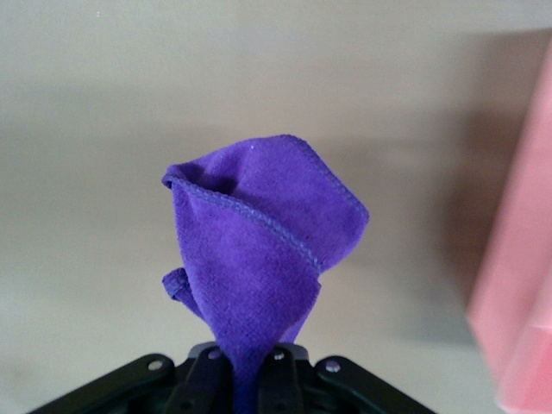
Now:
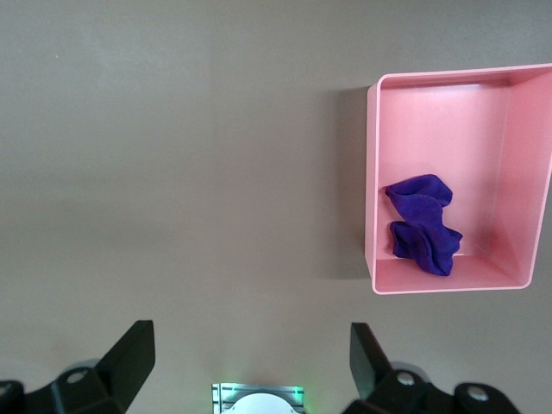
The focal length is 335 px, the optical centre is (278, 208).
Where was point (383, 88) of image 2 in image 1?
out of view
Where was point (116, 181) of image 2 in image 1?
[74, 170]
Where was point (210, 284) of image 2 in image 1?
hidden
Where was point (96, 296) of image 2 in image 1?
[61, 320]
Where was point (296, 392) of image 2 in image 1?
out of view
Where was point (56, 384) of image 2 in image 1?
on the gripper
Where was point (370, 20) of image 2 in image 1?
out of view
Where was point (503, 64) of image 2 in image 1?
out of view
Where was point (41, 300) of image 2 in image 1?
out of view
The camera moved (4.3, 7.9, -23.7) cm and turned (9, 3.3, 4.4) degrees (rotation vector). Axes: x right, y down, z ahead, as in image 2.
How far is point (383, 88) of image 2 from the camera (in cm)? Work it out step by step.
Same point in image 1: out of view, so can't triangulate
Estimated depth: about 51.7 cm
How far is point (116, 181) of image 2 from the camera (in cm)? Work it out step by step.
Same point in image 1: (74, 170)
Lens distortion: small
Corrected for the turn = (74, 170) rotated by (-9, -3.3, -4.4) degrees = (47, 239)
Shift in x = 47 - 116 = -69 px
Pixels from centre = 47 - 278 = -231 px
Depth = (focal length * move right - pixels from centre * move ahead) / shift = (335 * 4.3 - (-231) * (-23.7)) / (-69) = (1440.5 - 5474.7) / (-69) = -4034.2 / (-69) = 58.5 cm
